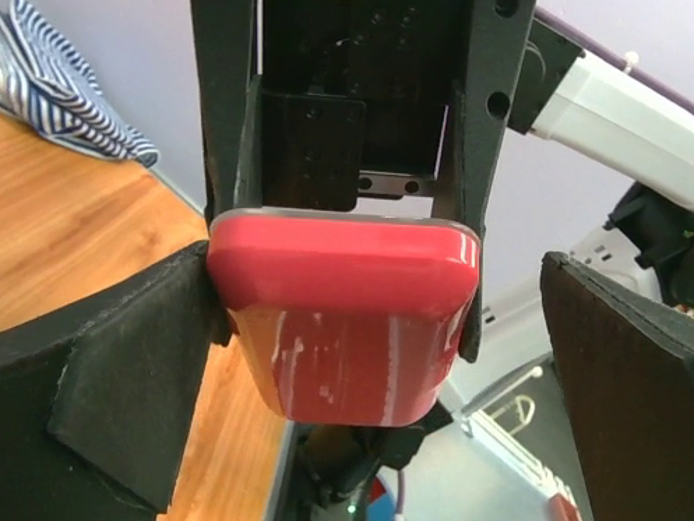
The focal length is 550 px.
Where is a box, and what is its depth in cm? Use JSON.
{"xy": [347, 319], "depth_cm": 12.5}
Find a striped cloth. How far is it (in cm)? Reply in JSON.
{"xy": [39, 81], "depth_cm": 52.0}
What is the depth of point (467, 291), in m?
0.123
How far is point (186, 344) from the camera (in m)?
0.122
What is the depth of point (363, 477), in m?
0.459
